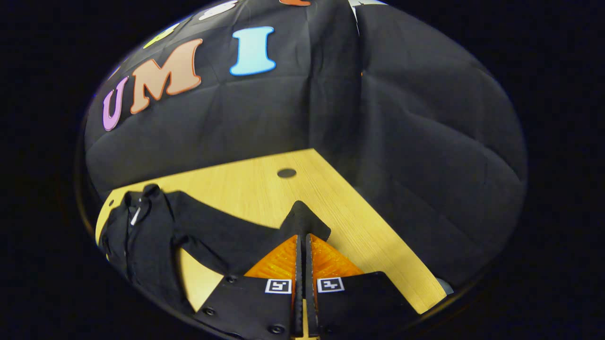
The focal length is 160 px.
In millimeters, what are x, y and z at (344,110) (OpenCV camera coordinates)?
(241, -446, 714)

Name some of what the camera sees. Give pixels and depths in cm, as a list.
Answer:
- bench (359, 236): 27.1 cm

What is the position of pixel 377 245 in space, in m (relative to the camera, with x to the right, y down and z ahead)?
(0.149, 0.131, 0.247)

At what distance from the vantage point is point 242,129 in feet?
1.881

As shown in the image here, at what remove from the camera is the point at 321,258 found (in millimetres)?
96

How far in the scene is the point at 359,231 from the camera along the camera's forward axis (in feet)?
0.923

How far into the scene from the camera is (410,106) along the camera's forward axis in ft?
1.611

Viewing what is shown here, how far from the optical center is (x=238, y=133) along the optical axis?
57.7cm

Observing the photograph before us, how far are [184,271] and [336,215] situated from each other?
33.8 centimetres

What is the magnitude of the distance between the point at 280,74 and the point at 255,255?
70.7 cm

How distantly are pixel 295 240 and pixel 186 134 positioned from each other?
643 millimetres

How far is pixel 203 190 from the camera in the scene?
38.0 cm

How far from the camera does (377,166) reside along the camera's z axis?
31.52 inches

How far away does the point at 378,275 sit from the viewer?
0.198ft

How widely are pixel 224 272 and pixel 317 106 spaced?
2.499ft

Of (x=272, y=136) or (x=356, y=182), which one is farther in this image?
(x=356, y=182)

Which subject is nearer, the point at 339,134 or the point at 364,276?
the point at 364,276
